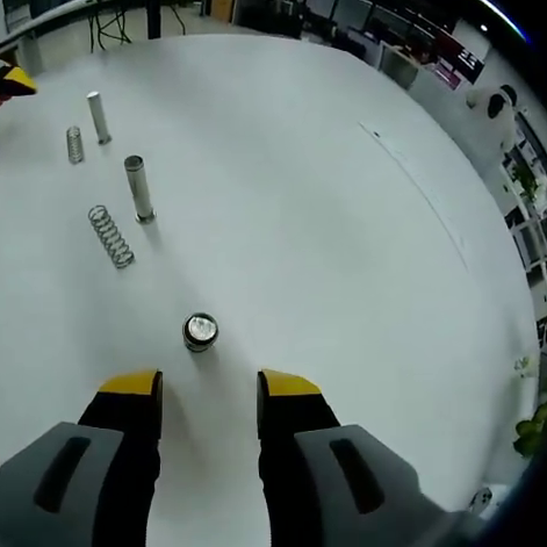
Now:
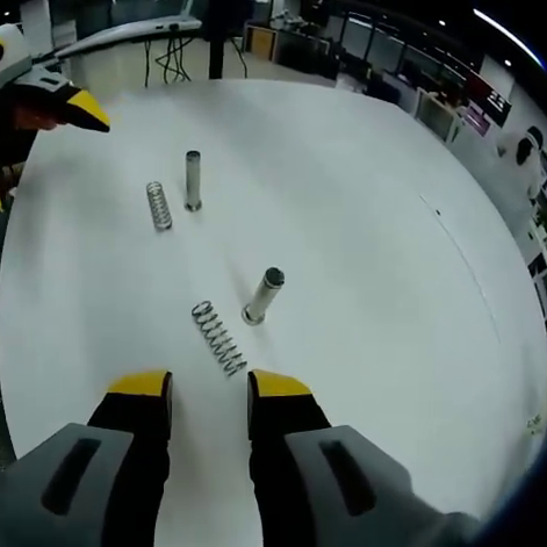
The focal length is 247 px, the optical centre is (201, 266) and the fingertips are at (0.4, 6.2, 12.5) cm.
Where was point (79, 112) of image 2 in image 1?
[14, 84]
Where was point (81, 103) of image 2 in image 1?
[17, 77]
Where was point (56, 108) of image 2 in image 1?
out of view
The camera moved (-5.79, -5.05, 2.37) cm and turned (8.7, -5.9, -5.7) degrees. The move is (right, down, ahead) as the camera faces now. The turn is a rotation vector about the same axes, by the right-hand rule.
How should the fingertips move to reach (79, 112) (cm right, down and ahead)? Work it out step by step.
Same point in image 1: (14, 84)
Lens distortion: too large to triangulate
Estimated depth ≈ 14.8 cm
Right of the camera ≈ -9.5 cm
Down from the camera ≈ -12.1 cm
From the fingertips = (right, down, depth) - fingertips = (-9.5, -12.1, 14.8) - (0.4, 6.2, 12.5) = (-9.9, -18.3, 2.3) cm
Would the fingertips close on that exact spot? no
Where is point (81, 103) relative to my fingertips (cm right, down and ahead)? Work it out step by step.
Same point in image 1: (17, 77)
Lens distortion: too large to triangulate
Estimated depth ≈ 14.5 cm
Right of the camera ≈ -9.3 cm
Down from the camera ≈ -12.7 cm
From the fingertips = (right, down, depth) - fingertips = (-9.3, -12.7, 14.5) - (0.4, 6.2, 12.5) = (-9.7, -18.9, 2.0) cm
Would the fingertips close on that exact spot? no
